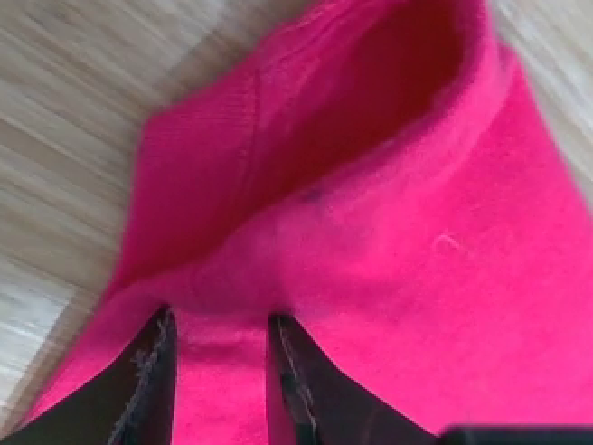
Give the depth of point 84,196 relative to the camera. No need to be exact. 13 centimeters
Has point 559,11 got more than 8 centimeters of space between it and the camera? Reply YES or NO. YES
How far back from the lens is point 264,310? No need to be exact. 15 centimeters
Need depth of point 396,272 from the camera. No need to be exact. 16 centimeters
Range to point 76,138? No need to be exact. 12 centimeters
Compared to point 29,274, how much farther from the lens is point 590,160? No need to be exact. 5 centimeters
